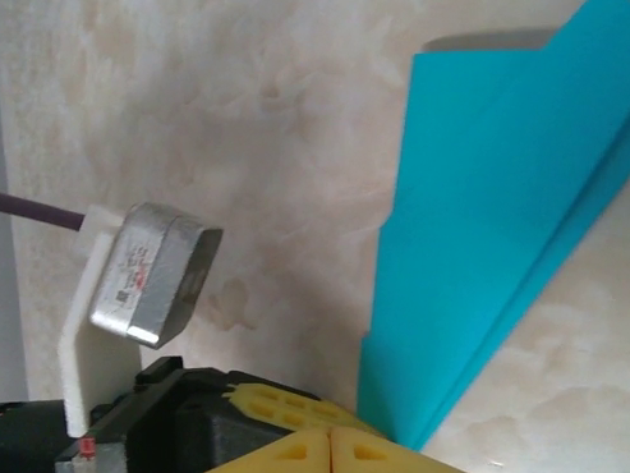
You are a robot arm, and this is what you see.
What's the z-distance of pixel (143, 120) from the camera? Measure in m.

It's 0.332 metres away.

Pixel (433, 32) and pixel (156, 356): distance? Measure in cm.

Looks like 26.6 centimetres.

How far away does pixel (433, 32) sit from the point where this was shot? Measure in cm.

The camera is 16.3 centimetres from pixel (433, 32).

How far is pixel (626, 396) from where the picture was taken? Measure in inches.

Approximately 4.9 inches.

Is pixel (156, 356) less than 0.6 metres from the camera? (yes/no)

yes

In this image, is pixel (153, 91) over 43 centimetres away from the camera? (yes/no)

no

